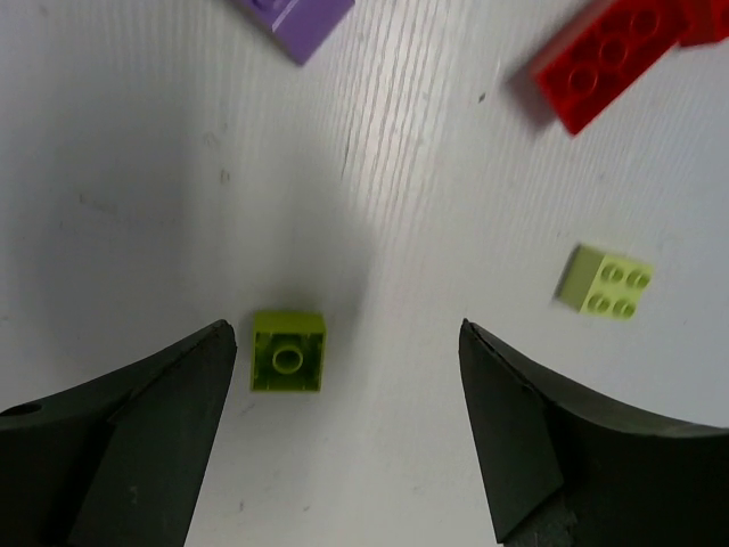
Which side of the lime-green lego at (289, 339) are the gripper jaws on in the image, right or left?
Answer:
Right.
Would going 8cm forward take the gripper's fingertips beyond the red lego at (616, 39)? Yes or no?
Answer:
No.
Would a 1cm advance of the gripper push its fingertips past the spot where they're even with the lime-green lego at (289, 339)? Yes or no?
Answer:
No.
Horizontally in the image, is the red lego at (616, 39) on the left or the right of the lime-green lego at (289, 339)?
Answer:
Right.
Toward the lime-green lego at (289, 339) in the image: is the red lego at (616, 39) moved up or down?
Answer:
Down.
